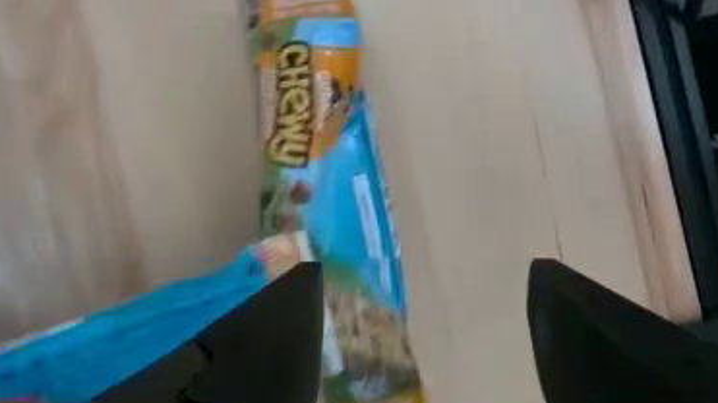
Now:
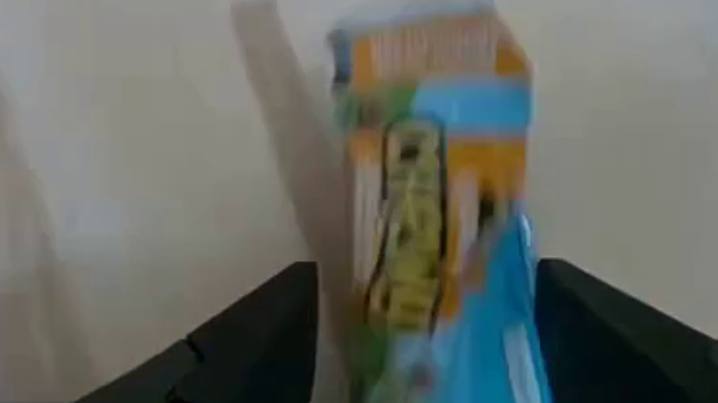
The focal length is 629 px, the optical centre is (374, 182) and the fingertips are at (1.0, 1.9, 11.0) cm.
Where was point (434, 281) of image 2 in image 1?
[305, 136]
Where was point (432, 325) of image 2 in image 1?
[305, 162]
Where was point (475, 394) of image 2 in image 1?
[336, 209]
